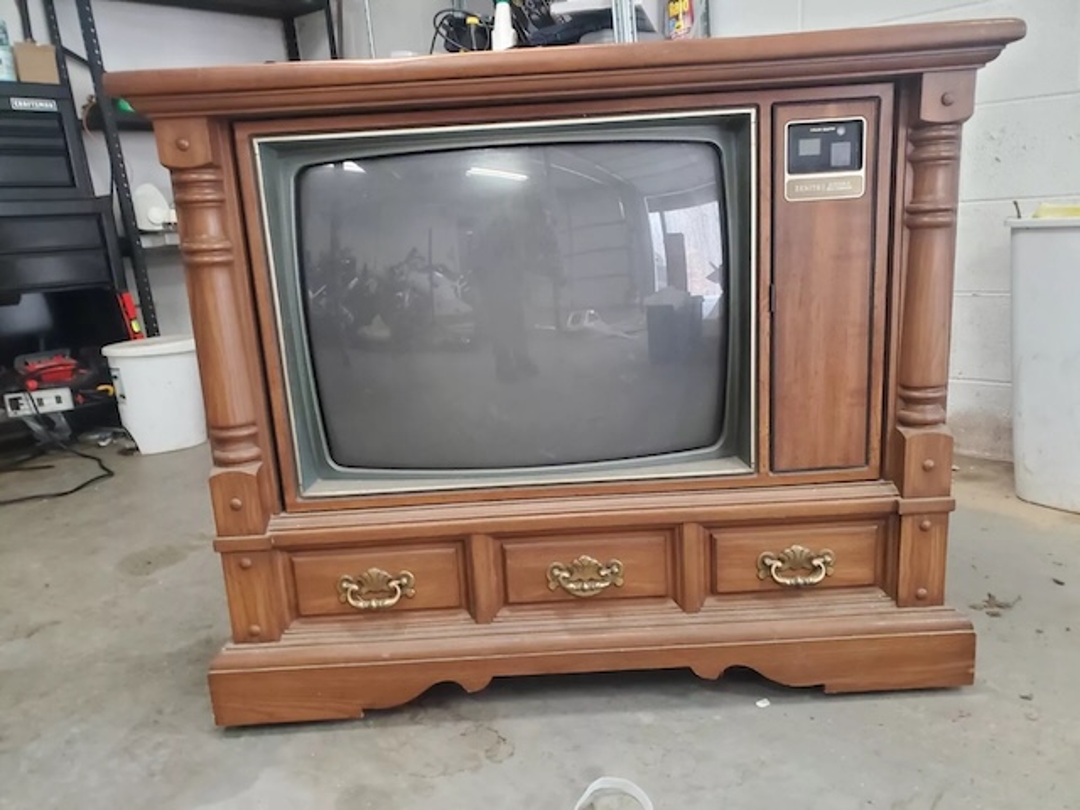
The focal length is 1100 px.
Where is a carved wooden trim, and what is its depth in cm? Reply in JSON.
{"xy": [572, 75], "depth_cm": 123.2}
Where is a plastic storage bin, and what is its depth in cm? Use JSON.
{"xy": [1047, 361], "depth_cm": 187.9}
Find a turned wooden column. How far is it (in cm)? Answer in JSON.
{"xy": [928, 329], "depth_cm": 129.9}
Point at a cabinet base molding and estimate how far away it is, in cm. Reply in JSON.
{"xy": [594, 643], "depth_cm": 137.1}
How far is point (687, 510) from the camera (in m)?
1.342
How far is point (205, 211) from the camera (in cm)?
126.4
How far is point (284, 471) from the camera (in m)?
1.350
